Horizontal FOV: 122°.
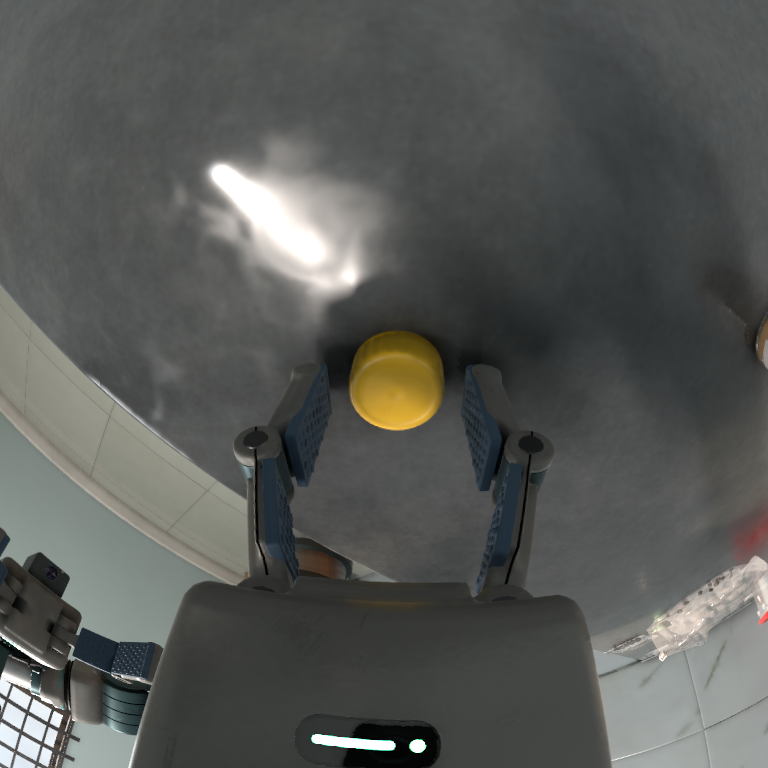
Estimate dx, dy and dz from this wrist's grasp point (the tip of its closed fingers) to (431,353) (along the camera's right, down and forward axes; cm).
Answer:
(1.4, -2.1, 0.5)

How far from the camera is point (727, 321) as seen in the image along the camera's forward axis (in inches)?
5.00

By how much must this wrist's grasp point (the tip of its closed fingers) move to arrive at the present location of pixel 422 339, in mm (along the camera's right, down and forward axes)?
(11, -27, 9)

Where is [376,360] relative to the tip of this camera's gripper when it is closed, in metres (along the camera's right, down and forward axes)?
(-0.007, -0.018, -0.003)

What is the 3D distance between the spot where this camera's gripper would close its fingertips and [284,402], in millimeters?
42

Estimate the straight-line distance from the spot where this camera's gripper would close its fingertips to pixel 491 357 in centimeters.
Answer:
4.8

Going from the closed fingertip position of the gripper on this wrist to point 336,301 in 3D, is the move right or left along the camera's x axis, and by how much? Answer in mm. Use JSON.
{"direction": "left", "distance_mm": 23}

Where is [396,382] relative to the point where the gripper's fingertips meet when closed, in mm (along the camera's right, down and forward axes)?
(0, -9, 3)

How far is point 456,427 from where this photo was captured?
6.78 inches

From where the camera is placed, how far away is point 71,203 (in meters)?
0.113

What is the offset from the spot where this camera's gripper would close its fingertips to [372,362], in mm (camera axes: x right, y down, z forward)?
(-9, -17, -2)

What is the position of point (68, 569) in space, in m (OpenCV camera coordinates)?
(-1.715, 1.008, 1.243)

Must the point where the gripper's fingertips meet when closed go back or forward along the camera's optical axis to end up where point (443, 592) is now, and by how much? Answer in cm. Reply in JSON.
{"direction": "back", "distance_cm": 8.1}

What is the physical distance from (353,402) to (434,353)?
3.8 cm

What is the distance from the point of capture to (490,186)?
0.367ft

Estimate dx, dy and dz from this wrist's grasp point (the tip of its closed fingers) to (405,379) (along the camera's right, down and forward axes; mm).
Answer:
(4, -11, 2)

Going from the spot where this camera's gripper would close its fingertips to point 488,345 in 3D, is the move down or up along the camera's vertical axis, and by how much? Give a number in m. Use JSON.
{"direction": "up", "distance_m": 0.025}

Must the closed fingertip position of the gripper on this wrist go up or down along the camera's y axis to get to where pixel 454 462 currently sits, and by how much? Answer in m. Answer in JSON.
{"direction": "down", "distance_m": 0.033}

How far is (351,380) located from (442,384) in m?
0.035

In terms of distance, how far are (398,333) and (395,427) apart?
0.039m
